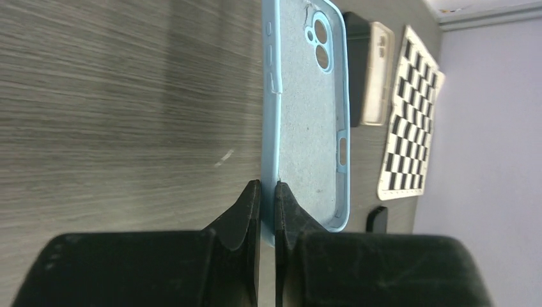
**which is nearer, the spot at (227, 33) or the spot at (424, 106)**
spot at (227, 33)

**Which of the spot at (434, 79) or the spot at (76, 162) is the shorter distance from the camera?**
spot at (76, 162)

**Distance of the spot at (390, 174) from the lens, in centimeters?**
55.5

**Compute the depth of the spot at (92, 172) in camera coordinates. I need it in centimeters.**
16.9

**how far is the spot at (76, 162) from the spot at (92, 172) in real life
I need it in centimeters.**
1.1

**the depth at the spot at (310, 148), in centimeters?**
17.1

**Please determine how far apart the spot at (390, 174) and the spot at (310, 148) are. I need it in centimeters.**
44.3

